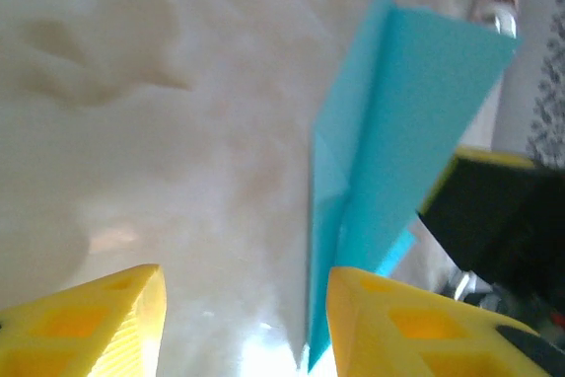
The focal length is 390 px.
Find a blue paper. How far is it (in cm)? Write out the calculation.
Position in the image: (419, 71)
Opposite edges: (313, 149), (417, 206)
Span in the image = sqrt((417 - 313)^2 + (206 - 149)^2) = 119 px
Real span: about 5.7 cm
Depth = focal length * real span / span in the image = 390 * 5.7 / 119 = 18.7 cm
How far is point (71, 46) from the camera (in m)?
0.09
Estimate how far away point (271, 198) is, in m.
0.16
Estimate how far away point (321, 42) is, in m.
0.17
